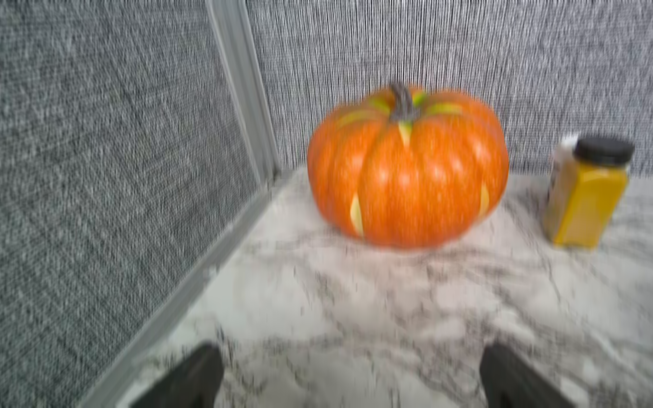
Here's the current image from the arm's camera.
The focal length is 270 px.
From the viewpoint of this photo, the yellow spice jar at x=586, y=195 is 239 millimetres away.
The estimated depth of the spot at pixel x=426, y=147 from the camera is 231 millimetres.
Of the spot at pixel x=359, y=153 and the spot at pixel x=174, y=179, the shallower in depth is the spot at pixel x=359, y=153.
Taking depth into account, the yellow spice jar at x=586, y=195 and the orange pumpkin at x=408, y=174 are 173 millimetres apart.
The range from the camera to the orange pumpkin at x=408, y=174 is 230 millimetres.
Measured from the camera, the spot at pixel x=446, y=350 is 211 millimetres away.
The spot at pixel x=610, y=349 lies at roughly 195 millimetres from the camera.
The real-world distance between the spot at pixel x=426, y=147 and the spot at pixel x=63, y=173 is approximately 309 millimetres.
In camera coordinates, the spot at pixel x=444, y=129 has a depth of 236 millimetres.
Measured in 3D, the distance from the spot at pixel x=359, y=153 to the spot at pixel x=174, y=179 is 235 millimetres.
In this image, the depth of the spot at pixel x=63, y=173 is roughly 248 millimetres.
